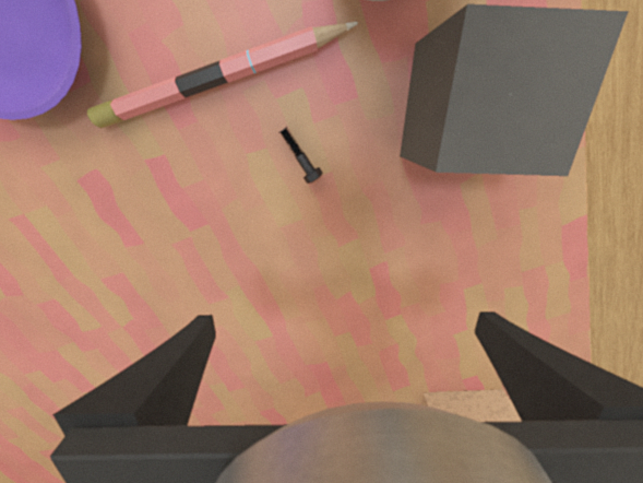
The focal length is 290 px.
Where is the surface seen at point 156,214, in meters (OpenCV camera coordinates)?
(-0.098, -0.015, 0.173)

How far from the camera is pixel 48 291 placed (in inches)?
7.50

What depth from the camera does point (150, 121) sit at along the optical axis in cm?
15.4

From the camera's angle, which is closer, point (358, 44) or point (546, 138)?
point (546, 138)

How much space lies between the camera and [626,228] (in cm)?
113.5

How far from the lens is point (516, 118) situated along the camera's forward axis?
0.108 meters

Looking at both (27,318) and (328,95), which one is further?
(27,318)

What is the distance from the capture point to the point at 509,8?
0.096m

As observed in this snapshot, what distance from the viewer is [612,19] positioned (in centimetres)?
9.8

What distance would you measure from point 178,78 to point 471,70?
4.97 inches

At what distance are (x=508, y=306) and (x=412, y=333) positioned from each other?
0.222 ft

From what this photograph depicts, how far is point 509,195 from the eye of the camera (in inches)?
6.83

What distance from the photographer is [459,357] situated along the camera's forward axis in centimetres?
22.0

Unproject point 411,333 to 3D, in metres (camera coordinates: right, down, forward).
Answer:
(0.064, 0.067, 0.211)

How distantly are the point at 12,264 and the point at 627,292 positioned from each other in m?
1.834

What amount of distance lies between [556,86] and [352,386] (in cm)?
21.7
